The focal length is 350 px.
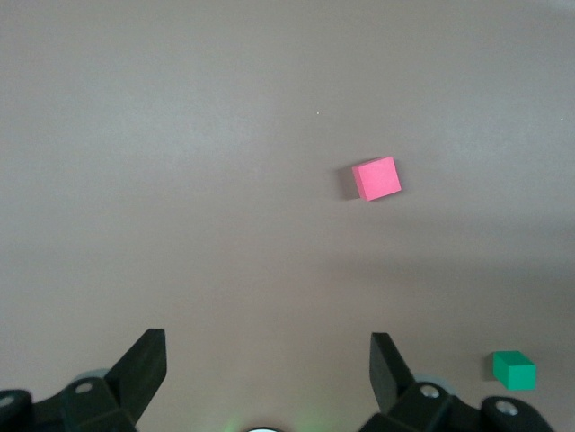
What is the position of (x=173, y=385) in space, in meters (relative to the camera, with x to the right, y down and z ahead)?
(-0.236, 0.336, 0.701)

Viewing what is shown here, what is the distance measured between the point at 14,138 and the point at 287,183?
0.51 m

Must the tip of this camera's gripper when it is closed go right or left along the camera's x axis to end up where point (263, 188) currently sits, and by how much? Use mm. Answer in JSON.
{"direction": "left", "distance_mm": 38}

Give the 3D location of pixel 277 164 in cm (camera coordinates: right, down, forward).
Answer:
(-2.4, -10.0, 63.1)

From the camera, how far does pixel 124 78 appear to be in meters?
0.61

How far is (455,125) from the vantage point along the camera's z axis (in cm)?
61.7

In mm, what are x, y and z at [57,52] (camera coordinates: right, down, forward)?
(-410, -294, 608)

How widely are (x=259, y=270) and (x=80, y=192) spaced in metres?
0.36

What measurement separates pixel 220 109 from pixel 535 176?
1.914 ft

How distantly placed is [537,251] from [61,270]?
90.9cm

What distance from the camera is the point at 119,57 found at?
60.8 cm

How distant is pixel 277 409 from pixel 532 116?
73.5cm

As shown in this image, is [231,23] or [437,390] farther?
[231,23]

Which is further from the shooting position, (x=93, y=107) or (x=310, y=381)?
(x=310, y=381)

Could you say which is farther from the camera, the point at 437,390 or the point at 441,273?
the point at 441,273

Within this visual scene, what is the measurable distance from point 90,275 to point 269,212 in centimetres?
36.9

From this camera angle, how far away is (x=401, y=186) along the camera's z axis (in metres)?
0.64

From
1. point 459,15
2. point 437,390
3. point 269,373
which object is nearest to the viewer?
point 437,390

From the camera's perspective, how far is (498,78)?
0.60 meters

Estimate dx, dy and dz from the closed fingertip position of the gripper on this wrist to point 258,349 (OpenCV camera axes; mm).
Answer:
(-53, 194, 522)

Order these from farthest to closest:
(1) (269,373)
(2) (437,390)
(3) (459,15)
(1) (269,373)
(3) (459,15)
(2) (437,390)

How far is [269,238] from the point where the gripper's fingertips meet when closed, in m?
0.49

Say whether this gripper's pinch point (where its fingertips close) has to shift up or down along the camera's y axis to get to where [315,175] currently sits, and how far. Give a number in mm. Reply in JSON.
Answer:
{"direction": "up", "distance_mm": 142}

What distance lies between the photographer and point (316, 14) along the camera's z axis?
23.31 inches

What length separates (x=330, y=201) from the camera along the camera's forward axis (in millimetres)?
640

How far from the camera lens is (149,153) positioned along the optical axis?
24.88 inches

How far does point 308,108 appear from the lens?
0.62 m
